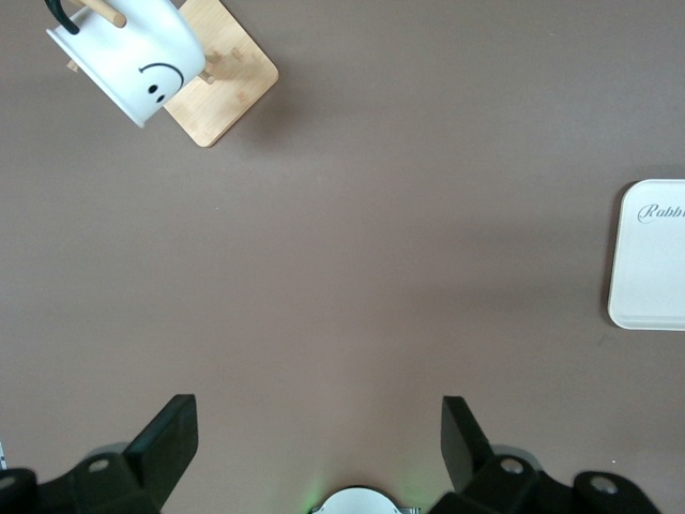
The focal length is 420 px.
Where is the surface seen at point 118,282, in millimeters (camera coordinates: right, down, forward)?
(-370, 34, 670)

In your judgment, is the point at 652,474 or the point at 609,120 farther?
the point at 652,474

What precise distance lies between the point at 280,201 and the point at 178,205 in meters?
0.16

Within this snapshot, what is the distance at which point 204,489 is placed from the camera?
0.73m

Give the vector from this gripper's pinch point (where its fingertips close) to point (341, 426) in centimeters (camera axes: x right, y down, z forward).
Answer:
(0.4, 21.4, 52.7)

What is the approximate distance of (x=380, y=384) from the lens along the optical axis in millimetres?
672

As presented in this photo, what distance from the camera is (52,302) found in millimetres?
685

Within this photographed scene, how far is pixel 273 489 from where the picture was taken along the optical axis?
0.72 m

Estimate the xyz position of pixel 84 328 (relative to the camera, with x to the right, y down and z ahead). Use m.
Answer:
(-0.440, 0.112, 0.690)

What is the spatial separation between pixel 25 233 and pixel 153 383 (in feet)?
1.05

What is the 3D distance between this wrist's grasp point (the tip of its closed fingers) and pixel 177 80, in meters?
0.33

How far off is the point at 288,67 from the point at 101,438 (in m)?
0.70

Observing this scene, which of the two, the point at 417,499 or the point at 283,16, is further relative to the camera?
the point at 417,499

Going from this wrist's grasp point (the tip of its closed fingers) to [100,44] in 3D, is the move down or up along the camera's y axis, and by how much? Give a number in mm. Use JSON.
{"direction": "up", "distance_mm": 230}

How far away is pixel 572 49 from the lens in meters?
0.56

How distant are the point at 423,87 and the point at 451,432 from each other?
1.783ft

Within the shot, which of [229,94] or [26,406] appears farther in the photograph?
[26,406]

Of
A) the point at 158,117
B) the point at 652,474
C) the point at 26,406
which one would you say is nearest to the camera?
the point at 158,117

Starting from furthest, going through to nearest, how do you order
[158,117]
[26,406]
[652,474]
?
[26,406] > [652,474] > [158,117]

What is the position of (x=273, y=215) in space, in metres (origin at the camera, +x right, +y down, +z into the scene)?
(-0.110, -0.070, 0.632)

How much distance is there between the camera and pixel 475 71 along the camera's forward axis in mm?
574

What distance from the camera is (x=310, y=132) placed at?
60.5 centimetres

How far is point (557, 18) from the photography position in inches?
21.83

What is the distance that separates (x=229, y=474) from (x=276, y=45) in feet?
2.31

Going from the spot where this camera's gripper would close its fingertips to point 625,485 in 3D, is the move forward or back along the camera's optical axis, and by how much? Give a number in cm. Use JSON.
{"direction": "back", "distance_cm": 6.7}

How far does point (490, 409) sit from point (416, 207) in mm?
348

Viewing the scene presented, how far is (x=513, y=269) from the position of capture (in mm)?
622
